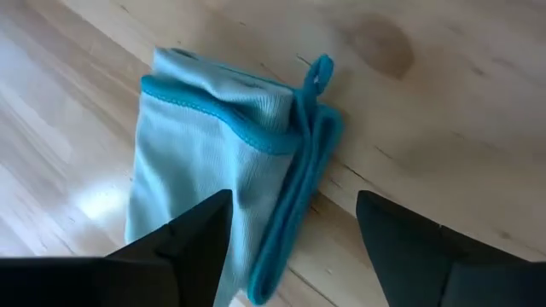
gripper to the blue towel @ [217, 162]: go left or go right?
left
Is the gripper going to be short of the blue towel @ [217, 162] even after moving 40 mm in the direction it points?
nope
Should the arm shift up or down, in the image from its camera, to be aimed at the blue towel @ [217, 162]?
up
